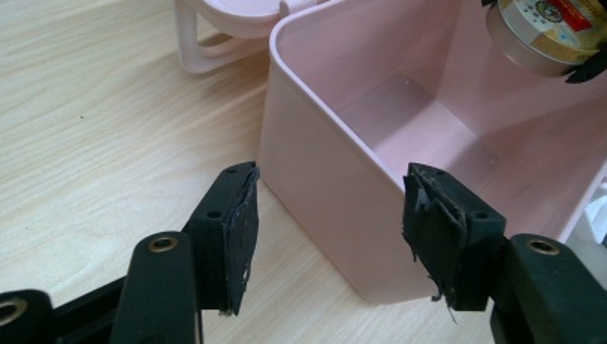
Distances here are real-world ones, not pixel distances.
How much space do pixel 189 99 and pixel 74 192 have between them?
0.112 meters

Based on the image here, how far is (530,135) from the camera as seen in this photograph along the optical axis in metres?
0.285

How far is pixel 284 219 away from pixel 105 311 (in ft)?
0.606

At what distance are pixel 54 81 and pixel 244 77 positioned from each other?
0.503 ft

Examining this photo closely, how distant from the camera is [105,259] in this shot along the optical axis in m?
0.210

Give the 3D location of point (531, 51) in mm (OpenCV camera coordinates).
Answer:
(136, -72, 191)

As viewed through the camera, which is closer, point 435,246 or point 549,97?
point 435,246

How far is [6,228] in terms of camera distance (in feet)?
0.679

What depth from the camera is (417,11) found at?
10.19 inches

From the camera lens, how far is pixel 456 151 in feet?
1.023

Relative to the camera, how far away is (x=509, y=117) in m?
0.293

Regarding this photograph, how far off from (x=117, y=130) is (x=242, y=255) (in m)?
0.220

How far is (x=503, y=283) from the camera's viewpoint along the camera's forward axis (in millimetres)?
70

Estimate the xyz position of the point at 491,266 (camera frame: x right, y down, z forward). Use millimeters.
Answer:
(42, 21, 73)

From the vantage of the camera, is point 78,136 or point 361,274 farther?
point 78,136

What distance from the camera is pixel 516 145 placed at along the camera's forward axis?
298 millimetres

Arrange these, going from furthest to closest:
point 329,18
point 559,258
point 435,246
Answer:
1. point 329,18
2. point 435,246
3. point 559,258

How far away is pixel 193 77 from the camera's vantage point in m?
0.292

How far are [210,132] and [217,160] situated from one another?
2.8cm

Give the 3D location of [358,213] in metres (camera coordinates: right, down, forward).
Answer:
(0.029, 0.022, 0.172)

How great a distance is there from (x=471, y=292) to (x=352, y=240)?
120 mm

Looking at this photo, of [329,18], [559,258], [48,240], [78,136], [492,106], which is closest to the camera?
[559,258]

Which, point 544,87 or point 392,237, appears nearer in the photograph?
point 392,237
